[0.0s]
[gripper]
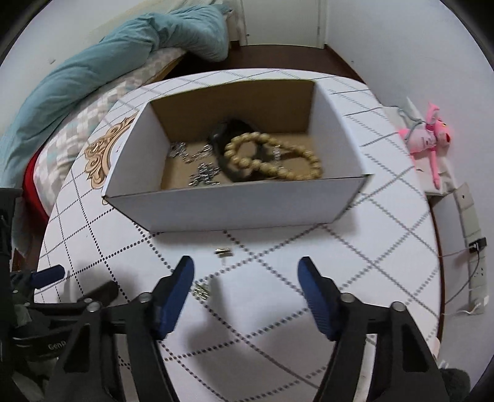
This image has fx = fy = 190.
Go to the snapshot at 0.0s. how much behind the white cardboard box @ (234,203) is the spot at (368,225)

3.0 cm

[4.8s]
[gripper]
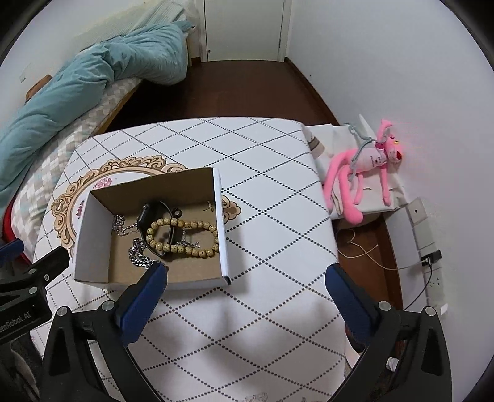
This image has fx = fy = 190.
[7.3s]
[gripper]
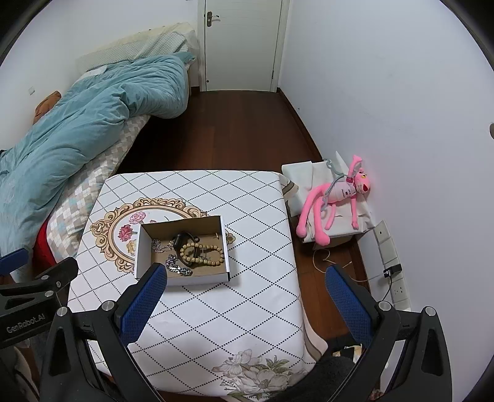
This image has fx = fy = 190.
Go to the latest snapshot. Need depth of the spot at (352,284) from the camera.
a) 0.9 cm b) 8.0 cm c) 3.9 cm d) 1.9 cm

b) 8.0 cm

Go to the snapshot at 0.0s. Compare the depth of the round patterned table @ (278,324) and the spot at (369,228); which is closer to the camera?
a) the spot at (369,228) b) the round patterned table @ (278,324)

b) the round patterned table @ (278,324)

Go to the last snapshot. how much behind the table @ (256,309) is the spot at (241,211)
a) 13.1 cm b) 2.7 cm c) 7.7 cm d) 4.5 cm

a) 13.1 cm

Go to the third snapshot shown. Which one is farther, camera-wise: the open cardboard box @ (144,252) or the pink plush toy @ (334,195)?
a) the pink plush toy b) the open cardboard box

a) the pink plush toy

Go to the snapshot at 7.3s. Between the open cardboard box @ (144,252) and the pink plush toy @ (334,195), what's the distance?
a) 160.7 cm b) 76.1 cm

b) 76.1 cm

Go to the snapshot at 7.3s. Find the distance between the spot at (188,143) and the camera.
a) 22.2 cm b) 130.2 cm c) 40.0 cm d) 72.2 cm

b) 130.2 cm

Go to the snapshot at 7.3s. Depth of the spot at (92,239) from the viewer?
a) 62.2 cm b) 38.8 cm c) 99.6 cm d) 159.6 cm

b) 38.8 cm

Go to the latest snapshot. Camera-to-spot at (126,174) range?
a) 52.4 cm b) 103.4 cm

a) 52.4 cm

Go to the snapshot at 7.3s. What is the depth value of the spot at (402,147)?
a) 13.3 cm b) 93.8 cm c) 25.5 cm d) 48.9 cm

d) 48.9 cm

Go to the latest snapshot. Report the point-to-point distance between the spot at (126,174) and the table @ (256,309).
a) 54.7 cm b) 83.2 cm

a) 54.7 cm

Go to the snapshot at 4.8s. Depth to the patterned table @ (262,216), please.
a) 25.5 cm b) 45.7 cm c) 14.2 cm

a) 25.5 cm

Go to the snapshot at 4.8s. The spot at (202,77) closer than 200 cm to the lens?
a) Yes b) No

a) Yes

